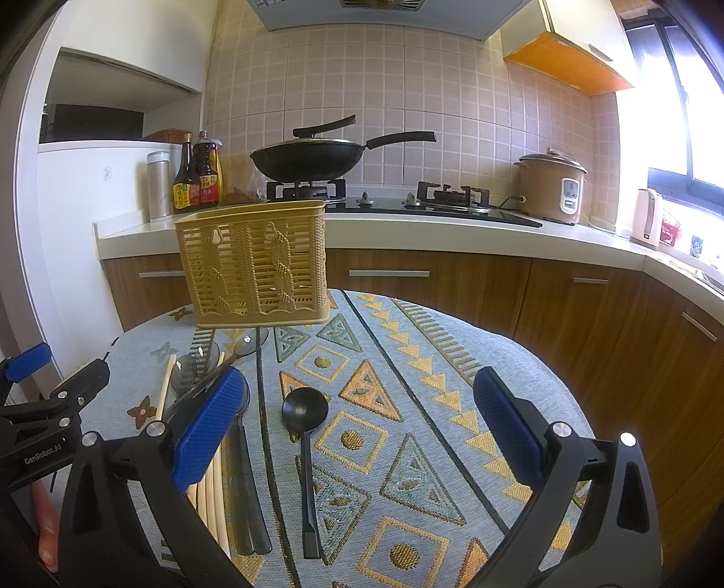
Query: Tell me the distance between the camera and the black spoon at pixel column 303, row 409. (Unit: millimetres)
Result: Roughly 205mm.
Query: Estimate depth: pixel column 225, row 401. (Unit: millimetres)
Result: Roughly 88mm.
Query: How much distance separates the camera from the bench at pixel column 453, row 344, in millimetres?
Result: Roughly 304mm.
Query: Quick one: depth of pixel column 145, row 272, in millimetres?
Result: Roughly 474mm.
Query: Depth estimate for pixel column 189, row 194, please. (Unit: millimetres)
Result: Roughly 714mm.
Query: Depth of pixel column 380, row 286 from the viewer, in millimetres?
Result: Roughly 494mm.
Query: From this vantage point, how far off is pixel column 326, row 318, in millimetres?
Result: Roughly 350mm.
